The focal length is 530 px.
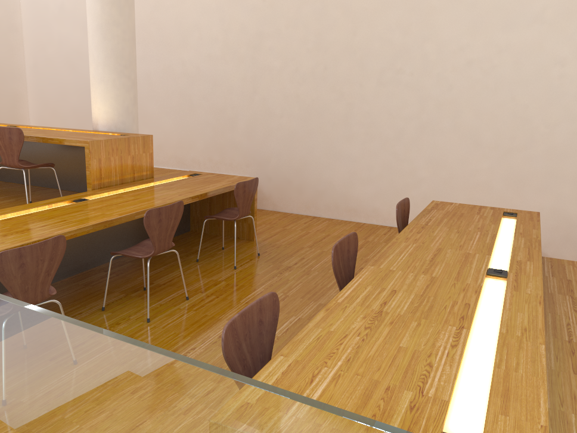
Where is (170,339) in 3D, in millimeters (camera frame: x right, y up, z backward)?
(-674, -701, -3000)

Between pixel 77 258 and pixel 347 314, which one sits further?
pixel 77 258

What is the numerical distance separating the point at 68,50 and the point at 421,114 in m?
4.84

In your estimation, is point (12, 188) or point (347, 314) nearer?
point (347, 314)

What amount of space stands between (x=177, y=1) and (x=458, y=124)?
3593 millimetres

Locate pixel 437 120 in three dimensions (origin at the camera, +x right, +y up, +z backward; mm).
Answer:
(1502, 973, -5361)

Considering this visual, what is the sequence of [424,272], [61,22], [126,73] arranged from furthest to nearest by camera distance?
1. [61,22]
2. [126,73]
3. [424,272]

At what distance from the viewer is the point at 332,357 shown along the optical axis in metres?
1.62

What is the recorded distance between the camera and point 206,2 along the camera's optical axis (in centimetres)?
617

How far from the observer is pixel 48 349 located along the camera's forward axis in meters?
1.49

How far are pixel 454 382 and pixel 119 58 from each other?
432 centimetres

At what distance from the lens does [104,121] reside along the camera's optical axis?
16.1 feet

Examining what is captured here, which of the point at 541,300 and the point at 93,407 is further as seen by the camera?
the point at 541,300

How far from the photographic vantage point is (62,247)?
2538mm

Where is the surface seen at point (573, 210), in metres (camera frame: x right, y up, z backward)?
(2.69, 0.05, -5.01)

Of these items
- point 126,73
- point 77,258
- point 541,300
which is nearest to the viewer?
point 541,300

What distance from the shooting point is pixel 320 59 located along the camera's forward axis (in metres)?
5.74

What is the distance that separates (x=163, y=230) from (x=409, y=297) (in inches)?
67.1

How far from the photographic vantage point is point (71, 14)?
7.02 m

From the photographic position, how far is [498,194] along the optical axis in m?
5.26

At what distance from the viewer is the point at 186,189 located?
4244 millimetres

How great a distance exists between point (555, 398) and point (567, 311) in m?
0.98

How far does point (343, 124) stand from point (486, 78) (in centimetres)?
151
